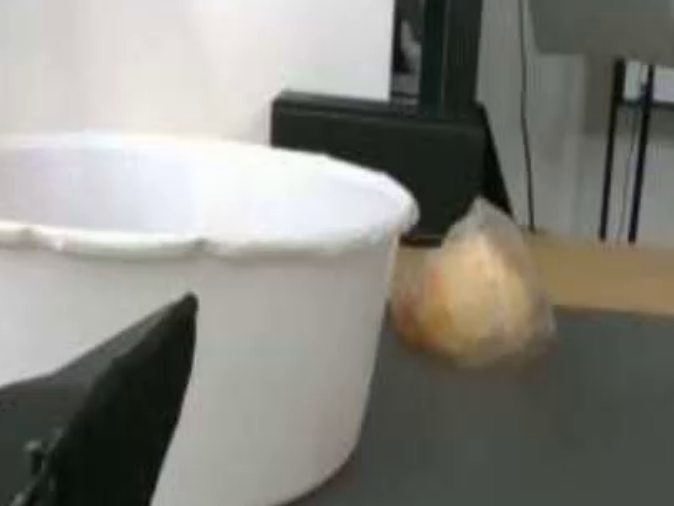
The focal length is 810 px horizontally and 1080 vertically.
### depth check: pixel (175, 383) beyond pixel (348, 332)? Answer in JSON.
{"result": false}

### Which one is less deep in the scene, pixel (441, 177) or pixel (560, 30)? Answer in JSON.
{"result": "pixel (441, 177)"}

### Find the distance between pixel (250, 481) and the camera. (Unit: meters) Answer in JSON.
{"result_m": 0.335}

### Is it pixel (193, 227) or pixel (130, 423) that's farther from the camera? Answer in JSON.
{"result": "pixel (193, 227)"}

